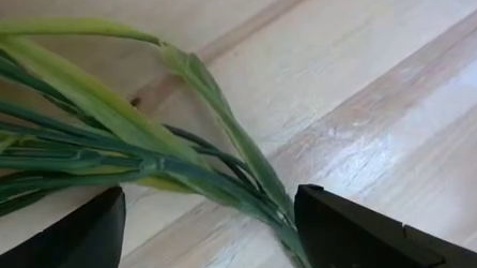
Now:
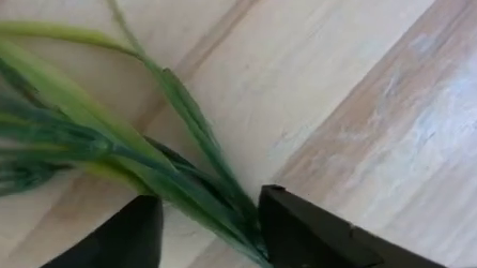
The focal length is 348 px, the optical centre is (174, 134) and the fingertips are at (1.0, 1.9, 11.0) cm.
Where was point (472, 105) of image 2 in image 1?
[417, 132]
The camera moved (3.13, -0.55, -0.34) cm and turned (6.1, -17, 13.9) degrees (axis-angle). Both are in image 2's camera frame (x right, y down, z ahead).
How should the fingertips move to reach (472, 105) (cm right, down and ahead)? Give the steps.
Match in image 1: (417, 132)
Lens distortion: small
With the camera's turn undone = (417, 132) rotated by (-6.1, 17, -13.9) degrees = (609, 82)
Shift in x = 609 - 472 = 137 px
Pixels from centre = 609 - 174 = 435 px
Depth = (focal length × move right - pixels from centre × move ahead) / shift = (348 × 3.13 - 435 × (-0.34)) / 137 = (1089.24 - (-147.9)) / 137 = 1237.14 / 137 = 9.0 cm
Right of the camera ≈ 7.9 cm
Down from the camera ≈ -0.8 cm
Offset = (right, down, depth) - fingertips = (7.9, -0.8, 9.0) - (1.0, 1.9, 11.0) = (6.9, -2.7, -2.0) cm
If I closed now, would that point be between the fingertips? no
